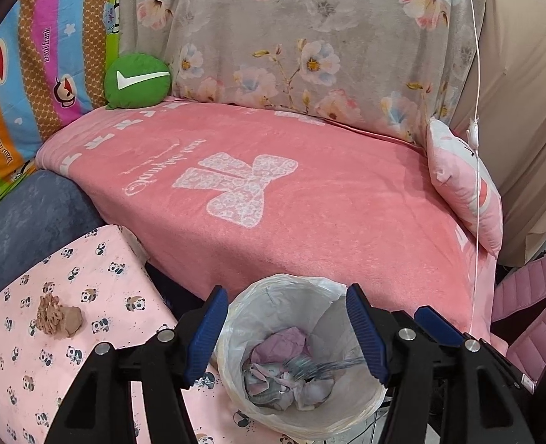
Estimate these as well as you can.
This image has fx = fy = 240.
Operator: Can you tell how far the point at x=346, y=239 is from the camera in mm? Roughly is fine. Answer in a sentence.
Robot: In camera coordinates, the point at x=346, y=239 has a depth of 408 mm.
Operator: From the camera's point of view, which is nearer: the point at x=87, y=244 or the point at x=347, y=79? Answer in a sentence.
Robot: Checking the point at x=87, y=244 against the point at x=347, y=79, the one with less depth is the point at x=87, y=244.
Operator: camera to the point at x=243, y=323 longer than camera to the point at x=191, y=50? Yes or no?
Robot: no
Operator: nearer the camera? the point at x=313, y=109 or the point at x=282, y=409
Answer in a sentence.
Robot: Of the point at x=313, y=109 and the point at x=282, y=409, the camera is closer to the point at x=282, y=409.
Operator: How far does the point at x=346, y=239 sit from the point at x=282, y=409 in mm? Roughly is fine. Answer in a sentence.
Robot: The point at x=346, y=239 lies at a distance from the point at x=282, y=409 of about 360 mm.
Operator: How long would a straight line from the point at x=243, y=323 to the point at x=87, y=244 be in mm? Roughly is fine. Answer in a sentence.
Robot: The segment joining the point at x=243, y=323 and the point at x=87, y=244 has a length of 356 mm.
